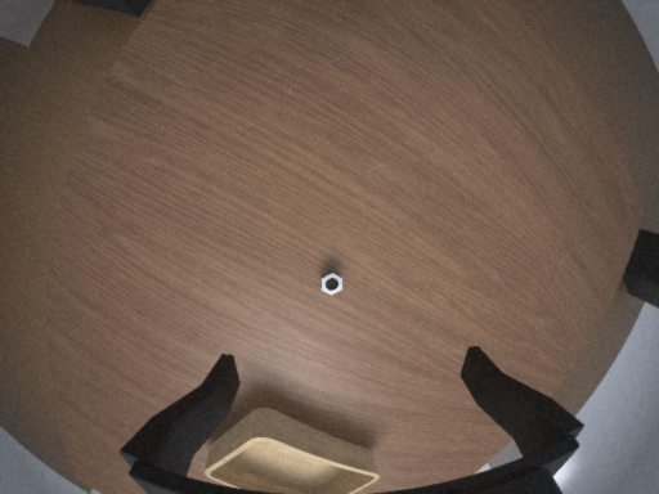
(1) What depth would a depth sensor at the camera report for the tray near x=286, y=465?
Options: 27 cm | 15 cm
Solution: 27 cm
(2) Depth check: is point x=343, y=373 in front of point x=178, y=23 from the camera's point of view?
Options: No | Yes
Solution: No
(3) what is distance of the nut near x=331, y=288 to the camera
Options: 13 cm | 35 cm | 59 cm | 21 cm
Solution: 21 cm
(4) Point x=326, y=59 vs point x=66, y=395, which is nearer the lens?
Options: point x=326, y=59 | point x=66, y=395
Solution: point x=326, y=59
(5) What's the camera's distance to point x=541, y=151?
Options: 21 cm | 39 cm
Solution: 21 cm
(6) Is point x=384, y=302 more distant from the camera than 40 cm?
Options: Yes | No
Solution: No
